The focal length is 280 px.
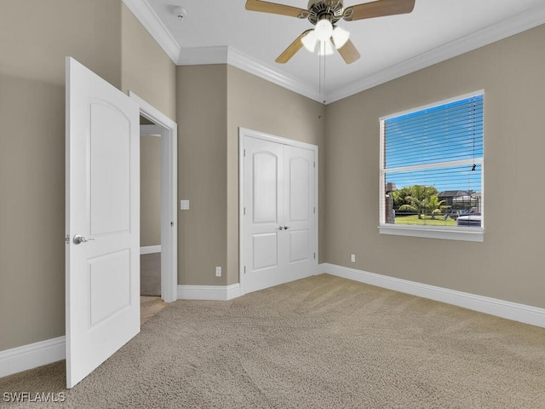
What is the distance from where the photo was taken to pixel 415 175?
12.2 feet

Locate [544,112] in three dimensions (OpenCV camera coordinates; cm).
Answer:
(253, -85, 262)

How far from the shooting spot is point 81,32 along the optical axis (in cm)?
218

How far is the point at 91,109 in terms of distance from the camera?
1967mm

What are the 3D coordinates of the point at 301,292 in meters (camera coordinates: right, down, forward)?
(0.39, 1.16, 3.73)

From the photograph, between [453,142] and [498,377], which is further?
[453,142]

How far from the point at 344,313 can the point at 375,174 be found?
2025mm

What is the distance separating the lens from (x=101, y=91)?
6.70ft

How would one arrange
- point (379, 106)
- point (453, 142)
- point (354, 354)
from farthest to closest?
point (379, 106)
point (453, 142)
point (354, 354)

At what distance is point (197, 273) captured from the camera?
11.2 feet

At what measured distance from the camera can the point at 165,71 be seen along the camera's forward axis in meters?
3.15

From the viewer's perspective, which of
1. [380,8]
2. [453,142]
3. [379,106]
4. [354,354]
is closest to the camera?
[380,8]

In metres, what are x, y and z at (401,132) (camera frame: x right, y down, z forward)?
(1.75, -0.98, 3.82)

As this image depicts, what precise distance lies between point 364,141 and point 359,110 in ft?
1.57

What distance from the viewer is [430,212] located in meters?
3.54

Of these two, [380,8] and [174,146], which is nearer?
[380,8]

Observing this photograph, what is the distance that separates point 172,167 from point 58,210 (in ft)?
4.48

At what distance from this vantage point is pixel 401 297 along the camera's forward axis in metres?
3.52

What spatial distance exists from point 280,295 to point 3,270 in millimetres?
2672

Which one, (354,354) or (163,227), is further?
(163,227)

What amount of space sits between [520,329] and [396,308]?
1066mm

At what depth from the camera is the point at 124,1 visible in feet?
7.96

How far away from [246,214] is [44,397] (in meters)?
2.45
